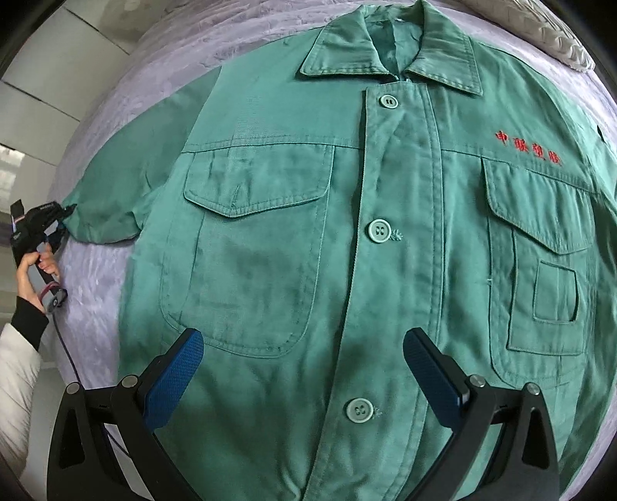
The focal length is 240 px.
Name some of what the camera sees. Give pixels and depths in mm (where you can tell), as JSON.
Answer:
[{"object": "white quilted pillow", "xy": [555, 34]}, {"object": "green shirt", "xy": [328, 239], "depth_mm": 152}]

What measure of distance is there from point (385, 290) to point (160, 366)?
0.125 metres

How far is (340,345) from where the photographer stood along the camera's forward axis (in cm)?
13.4

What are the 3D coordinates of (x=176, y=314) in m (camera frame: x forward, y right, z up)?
(0.164, -0.099, -0.041)

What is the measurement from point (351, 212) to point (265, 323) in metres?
0.093

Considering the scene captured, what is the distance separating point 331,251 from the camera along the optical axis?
150mm

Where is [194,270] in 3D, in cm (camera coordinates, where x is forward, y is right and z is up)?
(17.1, -8.5, -0.7)

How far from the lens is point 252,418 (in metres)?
0.134

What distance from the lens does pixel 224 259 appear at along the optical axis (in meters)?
0.167

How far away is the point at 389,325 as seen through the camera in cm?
13.1

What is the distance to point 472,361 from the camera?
113 mm

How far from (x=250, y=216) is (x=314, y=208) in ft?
0.156

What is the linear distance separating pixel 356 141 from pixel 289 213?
7.8cm

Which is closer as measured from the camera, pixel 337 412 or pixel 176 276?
pixel 337 412

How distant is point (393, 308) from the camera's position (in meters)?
0.133

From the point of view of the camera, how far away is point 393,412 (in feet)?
0.374

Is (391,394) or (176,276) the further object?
(176,276)
